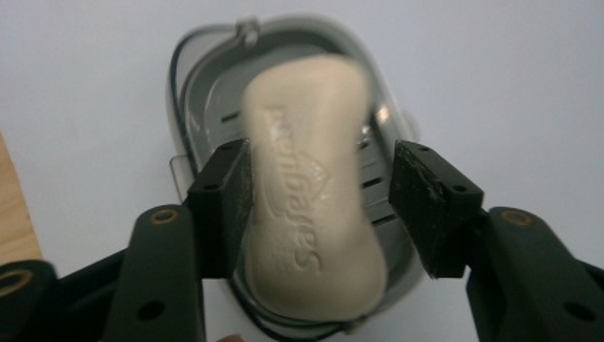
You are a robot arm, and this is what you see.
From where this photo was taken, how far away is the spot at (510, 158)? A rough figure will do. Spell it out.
seventeen centimetres
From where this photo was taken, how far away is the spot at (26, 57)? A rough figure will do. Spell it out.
seventeen centimetres
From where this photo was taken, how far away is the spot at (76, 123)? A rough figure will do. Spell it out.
seventeen centimetres
